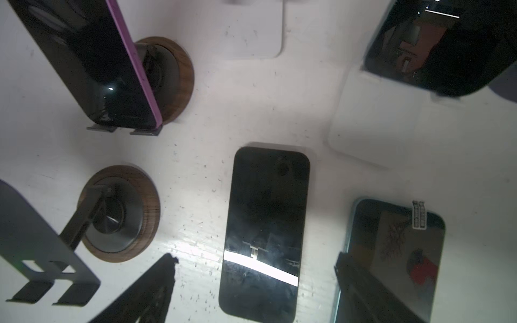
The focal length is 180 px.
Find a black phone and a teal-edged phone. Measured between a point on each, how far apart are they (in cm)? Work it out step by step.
Black phone: pixel (265, 229), depth ≈ 17.0 cm
Teal-edged phone: pixel (397, 245), depth ≈ 15.2 cm
Offset across the image ≈ 11.0 cm
Depth offset = 17.0 − 15.2 = 1.8 cm
Total distance = √(offset across the image² + depth offset²) = √(11.0² + 1.8²) = 11.1 cm
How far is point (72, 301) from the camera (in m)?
0.130
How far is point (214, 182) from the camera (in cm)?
18.6
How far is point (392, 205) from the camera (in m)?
0.155
